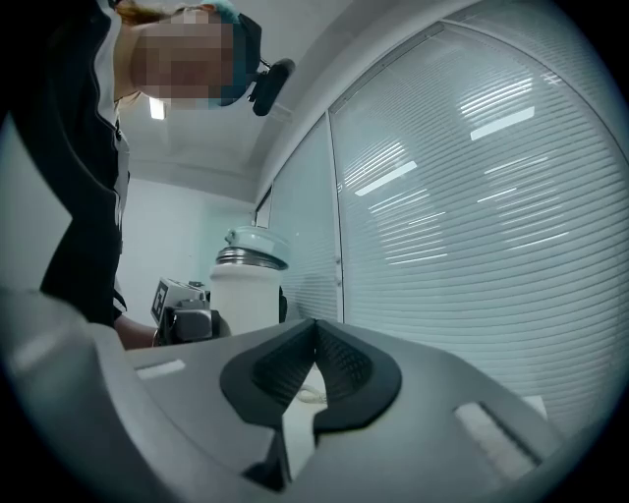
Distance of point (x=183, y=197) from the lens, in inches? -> 72.9 inches
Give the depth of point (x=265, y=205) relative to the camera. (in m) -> 2.288 meters
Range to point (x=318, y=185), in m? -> 0.916 meters
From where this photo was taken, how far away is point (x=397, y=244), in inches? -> 18.6 inches
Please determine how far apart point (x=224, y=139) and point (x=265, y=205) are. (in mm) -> 1477 millimeters
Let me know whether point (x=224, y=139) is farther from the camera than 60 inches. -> yes
